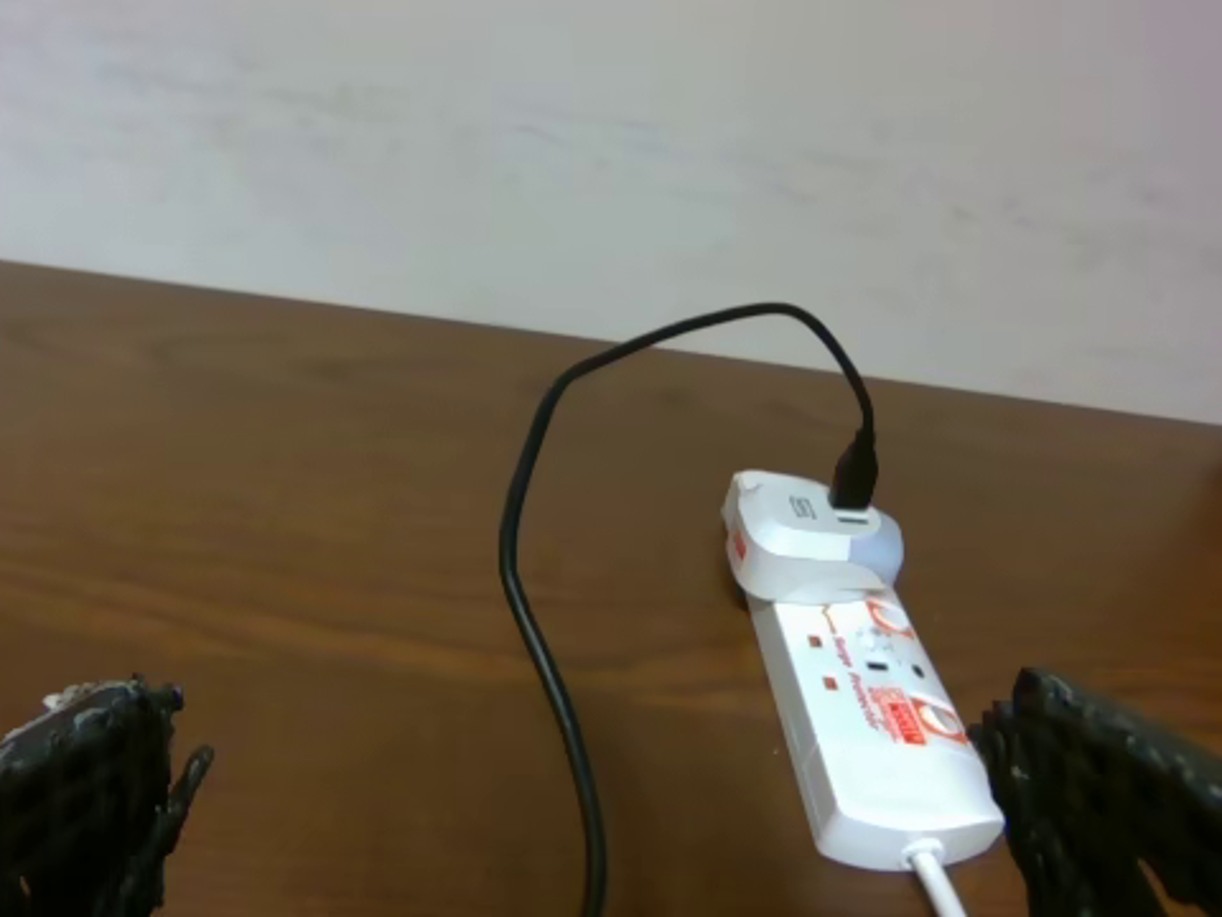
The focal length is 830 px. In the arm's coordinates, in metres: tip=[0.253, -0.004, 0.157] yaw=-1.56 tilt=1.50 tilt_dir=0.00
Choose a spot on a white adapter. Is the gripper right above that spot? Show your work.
White adapter: at (905, 813)
Going straight down, the gripper lands: below the picture
Error right in the picture ≈ 0.126 m
Error up in the picture ≈ 0.111 m
Picture right, in the arm's axes = (cos(yaw), sin(yaw)) = (cos(-1.56), sin(-1.56)) = (0.011, -1.000)
Picture up, in the arm's axes = (-sin(yaw), cos(yaw)) = (1.000, 0.011)
Move = error right · picture right + error up · picture up = 0.126 · (0.011, -1.000) + 0.111 · (1.000, 0.011) = (0.112, -0.125) m
Target = tip + move = (0.253, -0.004) + (0.112, -0.125) = (0.365, -0.129) m
Length of the move = √(0.112² + (-0.125)²) = 0.168 m
Lined up (within 0.02 m)? 0.168 ≥ 0.02, so no
